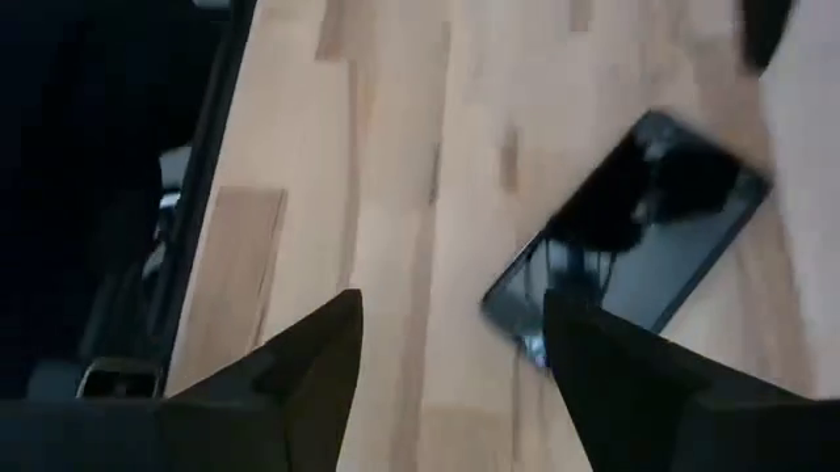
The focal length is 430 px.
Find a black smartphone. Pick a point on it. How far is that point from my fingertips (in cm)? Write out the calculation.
Where the fingertips would meet: at (461, 310), depth ≈ 10.9 cm
Black smartphone: at (625, 249), depth ≈ 22.1 cm
Forward = object depth − fingertip depth = 22.1 − 10.9 = 11.2 cm
Right of the fingertips ≈ 9.6 cm
Down from the fingertips ≈ -1.2 cm
Distance = √(forward² + right² + down²) = √(11.2² + 9.6² + (-1.2)²) = 14.8 cm
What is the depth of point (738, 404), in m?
0.055
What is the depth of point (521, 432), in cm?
20.2
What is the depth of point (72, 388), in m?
0.192
